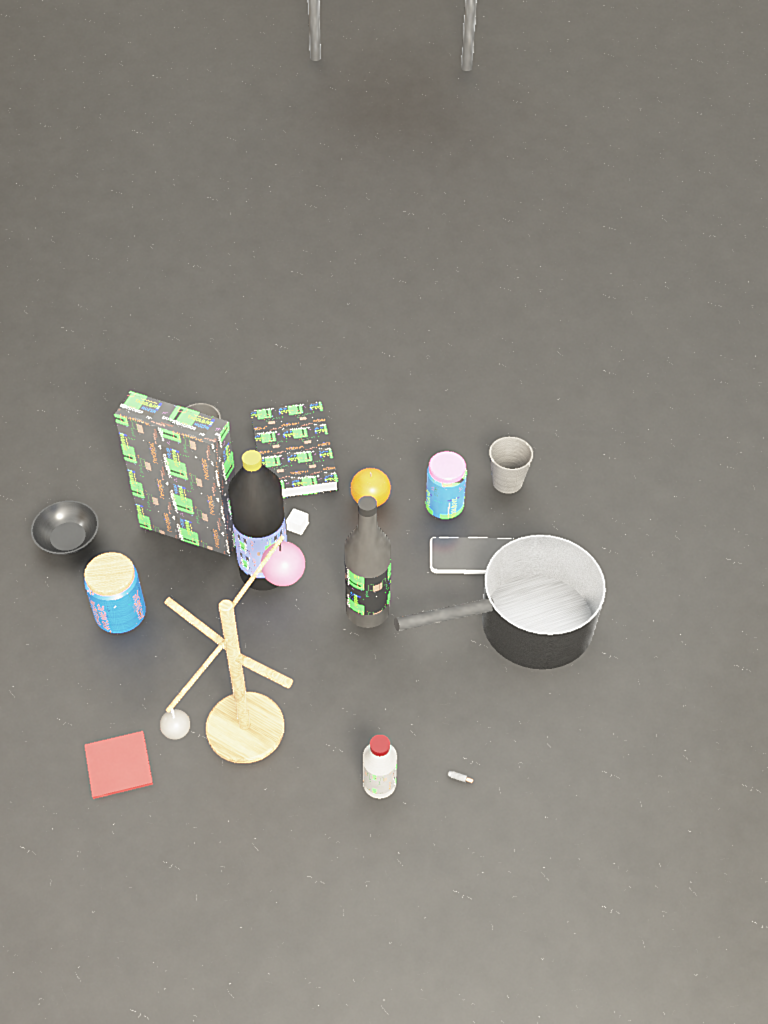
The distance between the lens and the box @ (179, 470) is 7.2 ft.
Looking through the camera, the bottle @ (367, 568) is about 6.9 ft away.
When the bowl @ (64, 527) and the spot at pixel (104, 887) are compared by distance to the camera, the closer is the spot at pixel (104, 887).
